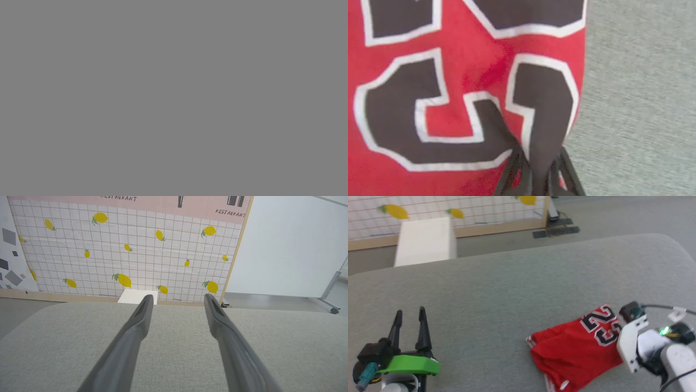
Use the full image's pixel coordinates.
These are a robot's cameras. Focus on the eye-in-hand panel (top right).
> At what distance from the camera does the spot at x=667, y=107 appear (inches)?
6.5 inches.
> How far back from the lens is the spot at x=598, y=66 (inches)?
Close to 6.3 inches.
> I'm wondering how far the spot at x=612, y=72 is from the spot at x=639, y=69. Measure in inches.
It's about 0.7 inches.
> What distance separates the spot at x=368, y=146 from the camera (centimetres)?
Around 12.2 centimetres.
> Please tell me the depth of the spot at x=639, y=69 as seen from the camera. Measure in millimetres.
Maybe 164 millimetres.
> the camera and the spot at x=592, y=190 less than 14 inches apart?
yes
